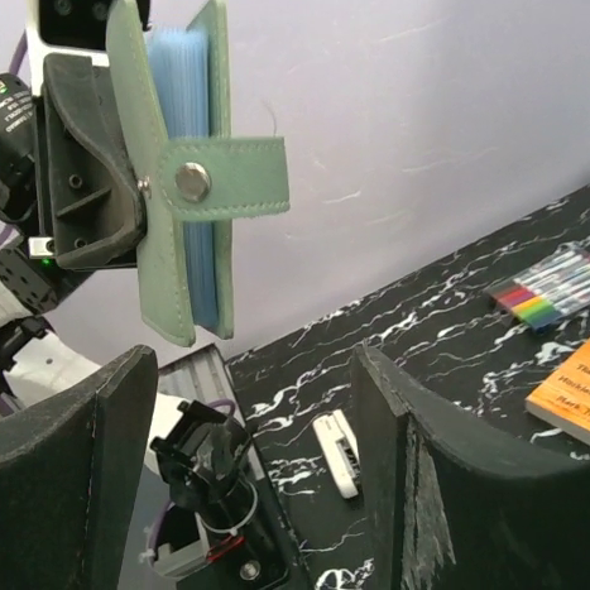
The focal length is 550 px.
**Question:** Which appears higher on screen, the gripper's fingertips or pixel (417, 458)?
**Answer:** In the shot, the gripper's fingertips appear higher than pixel (417, 458).

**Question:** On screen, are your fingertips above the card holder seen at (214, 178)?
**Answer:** No.

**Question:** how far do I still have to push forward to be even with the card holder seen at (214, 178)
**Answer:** The card holder seen at (214, 178): 35 mm.

